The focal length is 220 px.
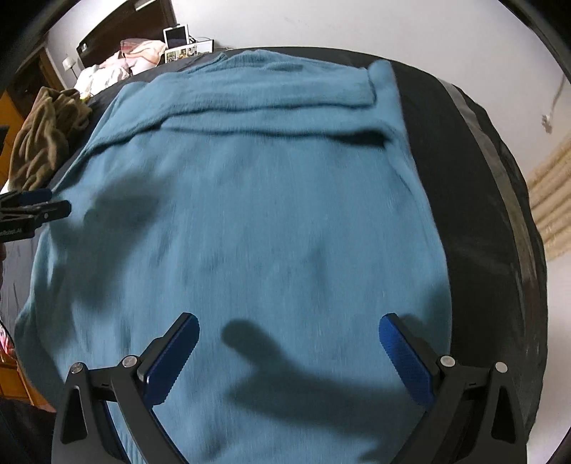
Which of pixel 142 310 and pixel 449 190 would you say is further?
pixel 449 190

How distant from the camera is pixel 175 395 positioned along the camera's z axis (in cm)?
10.9

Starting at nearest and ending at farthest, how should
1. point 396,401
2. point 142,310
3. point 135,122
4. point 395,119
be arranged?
point 396,401
point 142,310
point 395,119
point 135,122

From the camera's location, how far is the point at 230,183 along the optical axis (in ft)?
0.54

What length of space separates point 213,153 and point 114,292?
0.15m

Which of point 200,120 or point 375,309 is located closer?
point 375,309

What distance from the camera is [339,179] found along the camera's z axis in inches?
6.48

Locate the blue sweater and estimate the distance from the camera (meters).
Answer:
[250, 214], 0.156 meters

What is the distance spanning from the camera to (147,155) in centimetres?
18.4

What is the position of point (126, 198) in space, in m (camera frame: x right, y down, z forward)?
(-0.158, -0.050, 0.167)

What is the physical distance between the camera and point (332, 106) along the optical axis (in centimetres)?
18.8

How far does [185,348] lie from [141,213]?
0.433 feet

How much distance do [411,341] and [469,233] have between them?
0.452ft

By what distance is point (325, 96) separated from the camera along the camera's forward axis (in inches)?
7.49

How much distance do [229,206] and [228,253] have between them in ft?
0.12

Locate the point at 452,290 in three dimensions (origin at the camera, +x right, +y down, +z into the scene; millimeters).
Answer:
(124, 30, 130)

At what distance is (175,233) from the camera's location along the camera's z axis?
0.502 feet

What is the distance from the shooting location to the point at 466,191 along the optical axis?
0.16 metres
